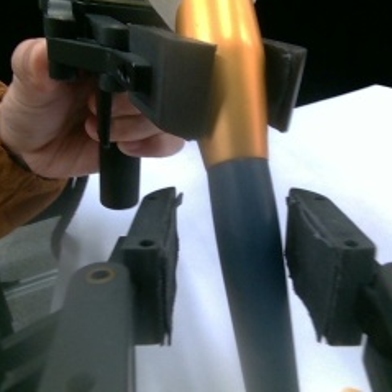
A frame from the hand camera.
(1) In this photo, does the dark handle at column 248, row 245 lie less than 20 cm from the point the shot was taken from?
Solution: Yes.
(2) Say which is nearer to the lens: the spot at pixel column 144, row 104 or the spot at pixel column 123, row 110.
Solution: The spot at pixel column 144, row 104.
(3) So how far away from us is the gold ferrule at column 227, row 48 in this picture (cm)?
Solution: 8.9 cm.
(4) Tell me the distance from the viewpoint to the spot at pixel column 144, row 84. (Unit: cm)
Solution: 9.7 cm.
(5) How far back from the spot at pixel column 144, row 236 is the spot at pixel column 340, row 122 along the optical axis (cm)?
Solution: 39.9 cm.
